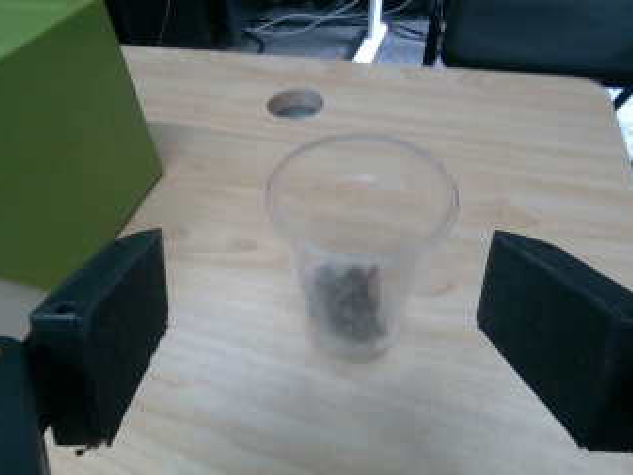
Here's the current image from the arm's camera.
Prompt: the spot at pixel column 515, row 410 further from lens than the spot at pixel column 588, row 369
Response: Yes

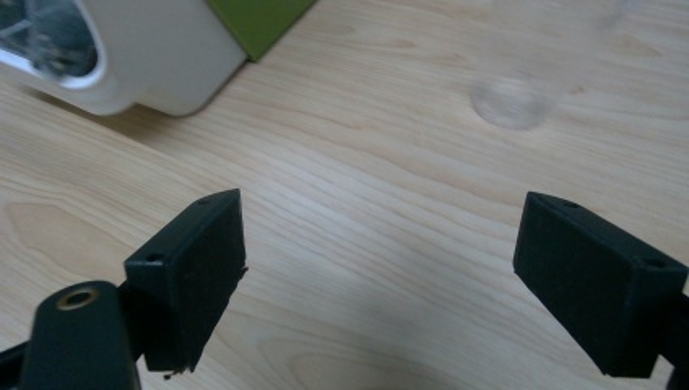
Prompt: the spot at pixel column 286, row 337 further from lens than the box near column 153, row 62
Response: No

